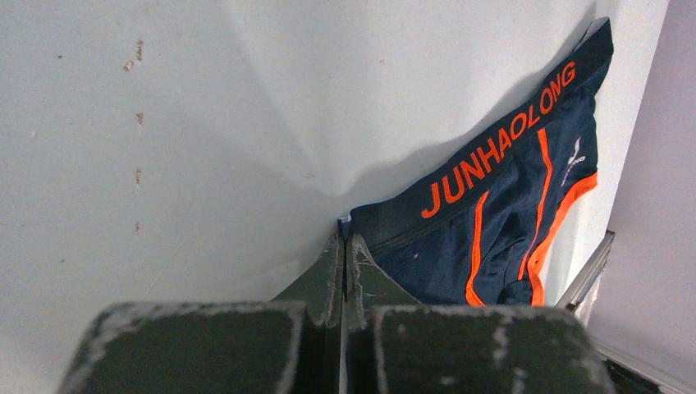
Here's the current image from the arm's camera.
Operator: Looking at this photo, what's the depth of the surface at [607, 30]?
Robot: The camera is 29.6 cm from the surface at [607, 30].
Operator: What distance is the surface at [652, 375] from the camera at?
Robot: It's roughly 72.0 cm from the lens.
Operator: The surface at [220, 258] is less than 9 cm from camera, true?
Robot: nope
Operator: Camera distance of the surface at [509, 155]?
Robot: Roughly 22.9 cm from the viewpoint.
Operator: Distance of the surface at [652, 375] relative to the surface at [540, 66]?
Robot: Roughly 81.8 cm in a straight line.
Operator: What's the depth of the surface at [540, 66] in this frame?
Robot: The depth is 24.7 cm.
